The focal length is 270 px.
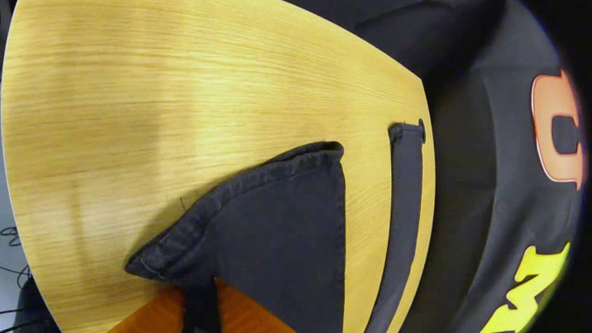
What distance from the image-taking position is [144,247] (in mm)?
116

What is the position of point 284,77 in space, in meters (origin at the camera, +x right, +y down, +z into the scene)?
(-0.006, -0.083, 0.208)

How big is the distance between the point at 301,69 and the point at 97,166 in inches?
7.51

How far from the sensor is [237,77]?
171 millimetres

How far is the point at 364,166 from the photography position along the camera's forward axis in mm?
313

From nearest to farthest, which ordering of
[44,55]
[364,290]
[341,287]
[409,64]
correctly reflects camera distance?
[44,55] → [341,287] → [364,290] → [409,64]

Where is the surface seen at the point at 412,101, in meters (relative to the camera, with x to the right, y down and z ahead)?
(0.264, -0.156, 0.526)

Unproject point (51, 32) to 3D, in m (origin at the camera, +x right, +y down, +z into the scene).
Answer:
(-0.115, -0.086, 0.076)

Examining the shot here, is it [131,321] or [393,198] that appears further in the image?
[393,198]

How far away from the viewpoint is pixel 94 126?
0.099m

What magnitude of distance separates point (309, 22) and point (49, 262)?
1.051 feet

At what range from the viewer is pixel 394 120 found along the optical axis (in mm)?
414

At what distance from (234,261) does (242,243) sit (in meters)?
0.015

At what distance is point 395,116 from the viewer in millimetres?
420

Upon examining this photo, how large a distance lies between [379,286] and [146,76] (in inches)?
18.45

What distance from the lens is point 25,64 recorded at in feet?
0.221

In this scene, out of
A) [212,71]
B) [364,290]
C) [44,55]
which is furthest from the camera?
[364,290]

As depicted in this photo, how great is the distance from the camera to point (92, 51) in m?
0.096

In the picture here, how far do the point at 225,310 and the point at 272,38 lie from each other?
222 millimetres

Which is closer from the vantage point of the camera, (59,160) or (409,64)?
(59,160)

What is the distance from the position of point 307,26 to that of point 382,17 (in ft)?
1.772

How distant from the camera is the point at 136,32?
115 mm

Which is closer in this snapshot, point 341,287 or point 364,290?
point 341,287
